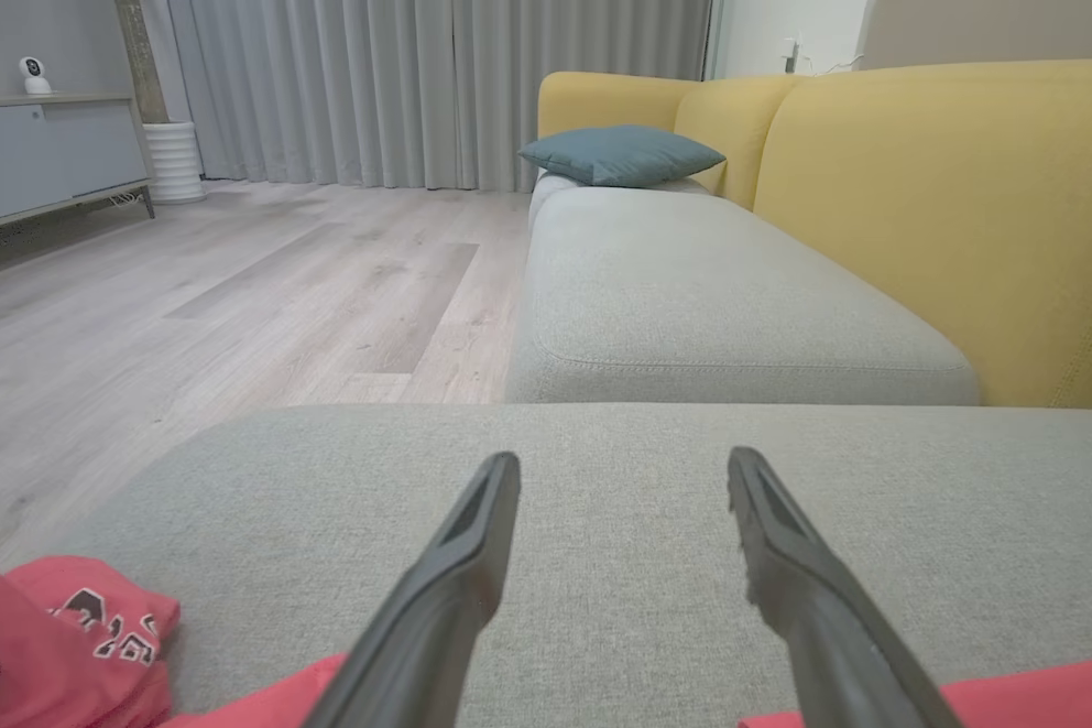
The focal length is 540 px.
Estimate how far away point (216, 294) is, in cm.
156.0
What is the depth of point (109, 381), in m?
1.10
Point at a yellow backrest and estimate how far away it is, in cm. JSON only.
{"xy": [1073, 202], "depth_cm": 56.7}
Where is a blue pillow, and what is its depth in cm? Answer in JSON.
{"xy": [628, 155], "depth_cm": 153.4}
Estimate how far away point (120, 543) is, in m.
0.27
